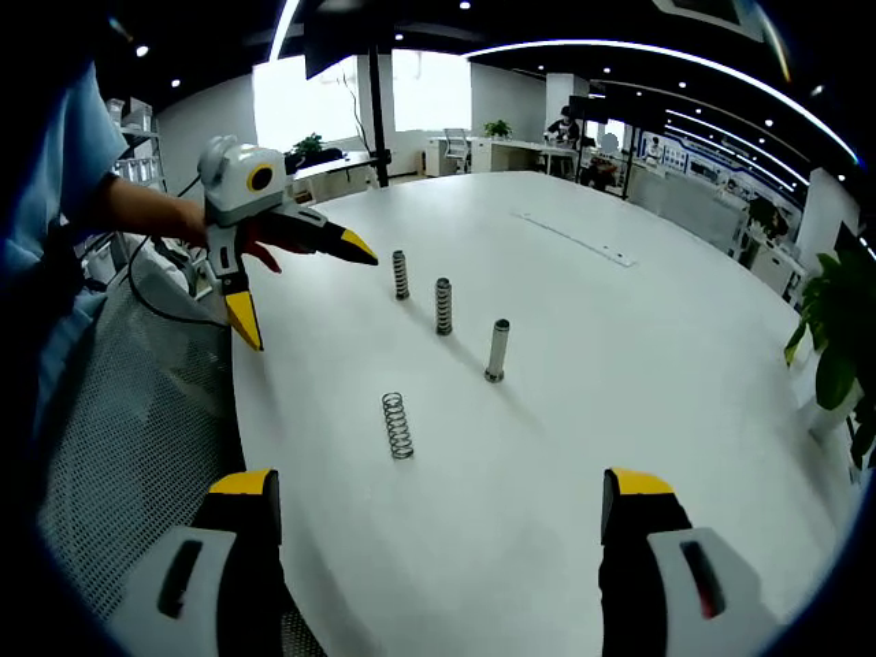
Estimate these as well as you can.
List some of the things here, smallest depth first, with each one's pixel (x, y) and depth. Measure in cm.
- metal spring: [401, 446], 18.9 cm
- white desk: [441, 422], 21.2 cm
- metal pin: [494, 371], 23.7 cm
- metal spring: [442, 286], 25.2 cm
- metal spring: [400, 271], 31.2 cm
- green potted plant: [311, 145], 225.9 cm
- white desk: [318, 192], 301.3 cm
- white desk: [487, 155], 321.3 cm
- green potted plant: [498, 129], 341.1 cm
- office chair: [457, 148], 367.0 cm

